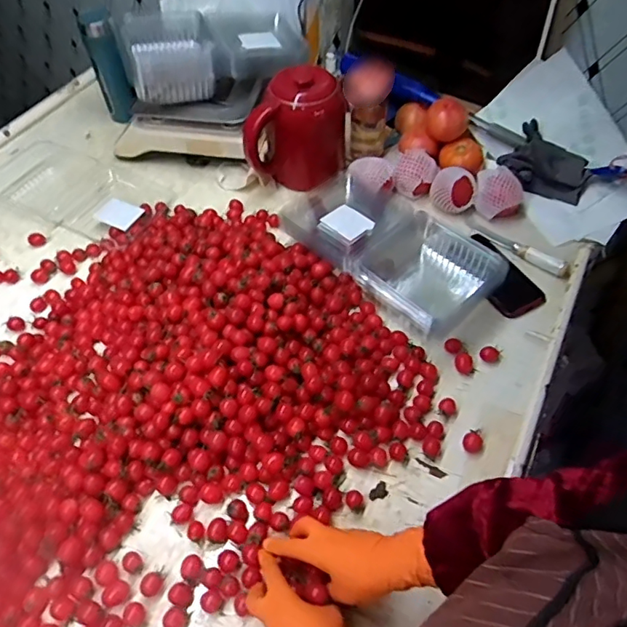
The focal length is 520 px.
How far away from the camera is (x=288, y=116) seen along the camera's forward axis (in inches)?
35.84

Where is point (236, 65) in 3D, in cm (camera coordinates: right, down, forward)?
(-14.7, -47.1, 99.7)

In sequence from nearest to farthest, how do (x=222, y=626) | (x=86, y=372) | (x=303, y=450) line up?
(x=222, y=626), (x=303, y=450), (x=86, y=372)

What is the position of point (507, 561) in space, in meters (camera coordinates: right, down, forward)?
(0.129, 0.165, 0.349)

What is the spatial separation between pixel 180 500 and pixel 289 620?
21.7 cm

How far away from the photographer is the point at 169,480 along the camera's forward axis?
0.662 metres

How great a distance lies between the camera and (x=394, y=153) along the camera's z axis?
1038 mm

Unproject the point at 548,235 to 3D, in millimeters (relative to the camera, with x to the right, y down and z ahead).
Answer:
(415, -138, 927)

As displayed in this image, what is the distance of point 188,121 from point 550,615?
98.0cm

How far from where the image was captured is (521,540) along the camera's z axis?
0.346 metres

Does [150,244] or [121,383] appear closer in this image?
[121,383]

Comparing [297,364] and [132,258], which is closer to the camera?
[297,364]

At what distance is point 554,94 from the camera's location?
0.950 m

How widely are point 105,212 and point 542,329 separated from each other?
0.765 meters

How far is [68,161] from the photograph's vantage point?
3.456 feet

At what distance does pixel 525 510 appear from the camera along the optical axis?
17.52 inches

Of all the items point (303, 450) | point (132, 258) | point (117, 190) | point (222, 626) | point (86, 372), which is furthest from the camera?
point (117, 190)

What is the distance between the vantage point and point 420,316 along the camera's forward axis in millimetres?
749

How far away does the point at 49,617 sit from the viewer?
0.579m

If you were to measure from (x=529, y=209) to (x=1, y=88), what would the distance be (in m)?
1.915

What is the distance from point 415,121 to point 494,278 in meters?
0.418

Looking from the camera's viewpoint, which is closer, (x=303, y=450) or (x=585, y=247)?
(x=303, y=450)

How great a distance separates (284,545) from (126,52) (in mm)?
978
